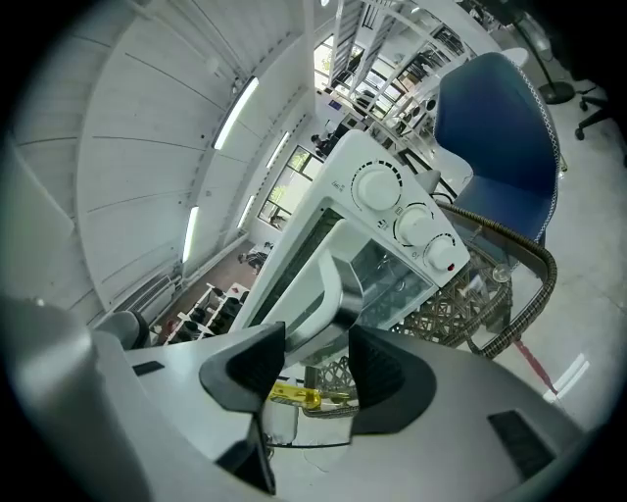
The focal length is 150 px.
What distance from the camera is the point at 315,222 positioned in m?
0.162

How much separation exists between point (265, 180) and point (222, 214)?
5.328 feet

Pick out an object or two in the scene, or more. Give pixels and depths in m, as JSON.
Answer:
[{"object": "oven", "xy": [392, 195], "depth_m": 0.123}]

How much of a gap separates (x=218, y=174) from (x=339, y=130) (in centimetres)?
261.7

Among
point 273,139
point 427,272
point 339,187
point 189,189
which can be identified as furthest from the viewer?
point 273,139

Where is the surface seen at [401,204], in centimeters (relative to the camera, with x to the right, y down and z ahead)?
(8.8, -4.8, 13.7)

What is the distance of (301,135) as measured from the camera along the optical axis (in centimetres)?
393.6

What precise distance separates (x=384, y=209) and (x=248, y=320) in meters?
0.268

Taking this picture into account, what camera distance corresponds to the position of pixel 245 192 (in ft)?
12.884

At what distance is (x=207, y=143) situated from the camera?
1.789 meters

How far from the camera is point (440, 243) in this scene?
15.2 centimetres

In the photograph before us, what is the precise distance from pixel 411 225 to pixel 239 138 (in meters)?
3.754

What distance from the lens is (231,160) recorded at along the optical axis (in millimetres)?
2752

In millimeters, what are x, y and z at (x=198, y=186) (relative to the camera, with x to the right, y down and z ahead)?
(-2098, -1143, 2094)

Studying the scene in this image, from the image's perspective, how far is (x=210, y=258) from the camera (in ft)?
13.013

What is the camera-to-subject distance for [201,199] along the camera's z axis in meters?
2.538

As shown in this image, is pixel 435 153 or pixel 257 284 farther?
pixel 435 153

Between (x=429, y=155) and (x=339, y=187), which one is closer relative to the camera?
(x=339, y=187)
